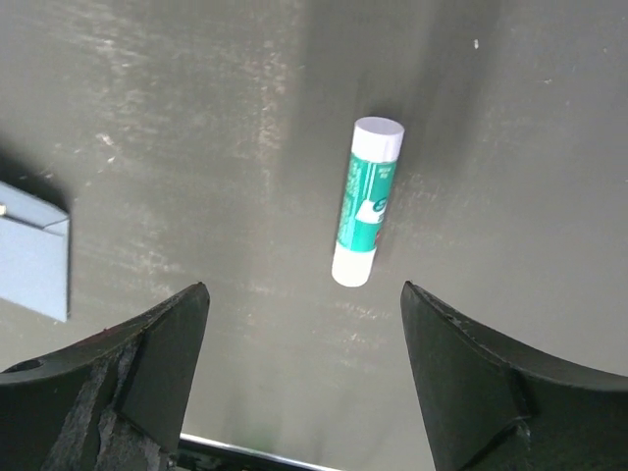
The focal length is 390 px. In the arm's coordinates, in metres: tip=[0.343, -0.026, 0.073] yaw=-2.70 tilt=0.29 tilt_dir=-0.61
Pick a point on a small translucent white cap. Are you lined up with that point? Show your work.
Small translucent white cap: pixel (378, 136)
Going straight down, the gripper lands at: (322, 212)
Gap right in the image: about 0.022 m
Gap up in the image: about 0.049 m
Image right, in the arm's axes = (cos(yaw), sin(yaw)) = (cos(-2.70), sin(-2.70)) = (-0.904, -0.427)
Image up, in the arm's axes = (-sin(yaw), cos(yaw)) = (0.427, -0.904)
Move = gap right * image right + gap up * image up = 0.022 * (-0.904, -0.427) + 0.049 * (0.427, -0.904) = (0.001, -0.054) m
Goal = tip + move = (0.343, -0.026) + (0.001, -0.054) = (0.344, -0.080) m
Distance to move = sqrt(0.001^2 + (-0.054)^2) = 0.054 m
Lined up (within 0.02 m)? 0.054 >= 0.02, so no
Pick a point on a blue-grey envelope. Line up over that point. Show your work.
Blue-grey envelope: pixel (33, 226)
Going straight down, the gripper lands at: (322, 212)
Gap right in the image: about -0.179 m
Gap up in the image: about -0.029 m
Image right, in the arm's axes = (cos(yaw), sin(yaw)) = (cos(-2.70), sin(-2.70)) = (-0.904, -0.427)
Image up, in the arm's axes = (-sin(yaw), cos(yaw)) = (0.427, -0.904)
Move = gap right * image right + gap up * image up = -0.179 * (-0.904, -0.427) + (-0.029) * (0.427, -0.904) = (0.149, 0.103) m
Goal = tip + move = (0.343, -0.026) + (0.149, 0.103) = (0.492, 0.077) m
Distance to move = sqrt(0.149^2 + 0.103^2) = 0.181 m
Lined up before the move (within 0.02 m)? 0.181 >= 0.02, so no
